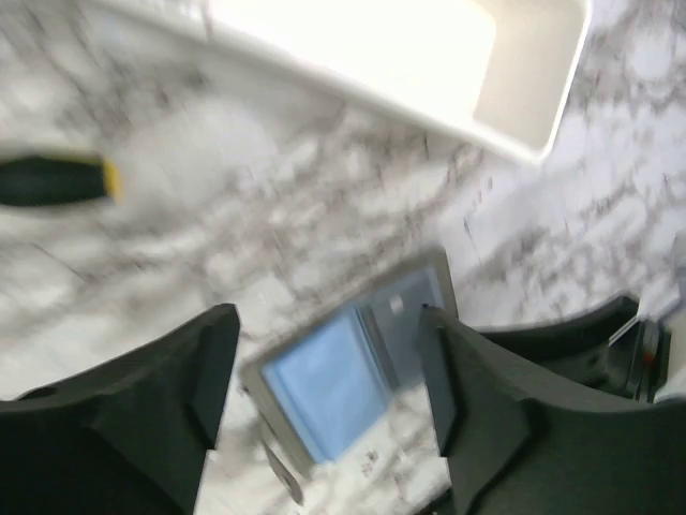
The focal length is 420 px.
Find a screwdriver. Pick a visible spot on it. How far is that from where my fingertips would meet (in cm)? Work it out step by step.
Where the fingertips would meet: pixel (327, 316), depth ≈ 14.9 cm
Screwdriver: pixel (46, 179), depth ≈ 15.6 cm
Ahead = object depth - fingertip depth = 15.6 - 14.9 = 0.7 cm
Right of the fingertips ≈ -10.6 cm
Down from the fingertips ≈ -5.0 cm
Total distance = sqrt(ahead^2 + right^2 + down^2) = sqrt(0.7^2 + (-10.6)^2 + (-5.0)^2) = 11.7 cm
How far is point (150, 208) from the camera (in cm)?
20.0
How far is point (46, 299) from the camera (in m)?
0.187
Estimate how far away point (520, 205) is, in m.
0.347
